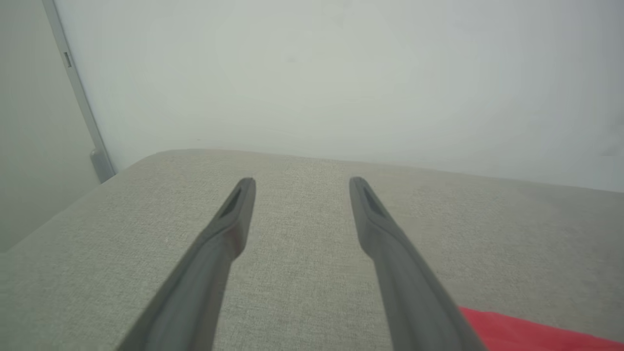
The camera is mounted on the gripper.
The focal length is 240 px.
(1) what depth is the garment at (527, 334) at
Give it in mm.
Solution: 182
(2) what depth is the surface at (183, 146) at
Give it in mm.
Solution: 745
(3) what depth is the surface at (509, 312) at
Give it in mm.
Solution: 211
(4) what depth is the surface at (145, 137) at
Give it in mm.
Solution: 749
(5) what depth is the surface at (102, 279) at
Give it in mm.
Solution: 226
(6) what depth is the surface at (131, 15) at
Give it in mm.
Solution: 579
